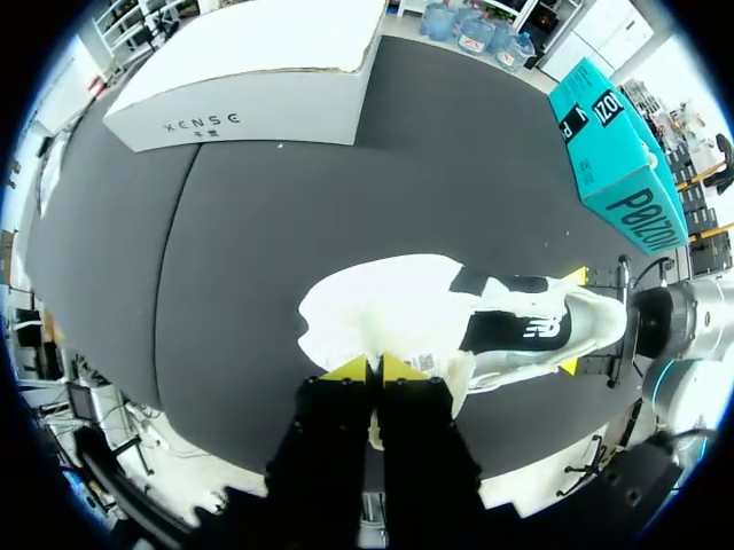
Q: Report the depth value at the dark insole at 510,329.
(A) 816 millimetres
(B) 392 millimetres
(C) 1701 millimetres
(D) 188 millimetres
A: D
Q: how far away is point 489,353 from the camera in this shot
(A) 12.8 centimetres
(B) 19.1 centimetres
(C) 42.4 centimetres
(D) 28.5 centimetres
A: B
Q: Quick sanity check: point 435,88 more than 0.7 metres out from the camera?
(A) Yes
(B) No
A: B
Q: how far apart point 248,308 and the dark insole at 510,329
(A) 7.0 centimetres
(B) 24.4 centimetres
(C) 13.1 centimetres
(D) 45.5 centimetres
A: B
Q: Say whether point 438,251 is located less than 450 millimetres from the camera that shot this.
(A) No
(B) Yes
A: B
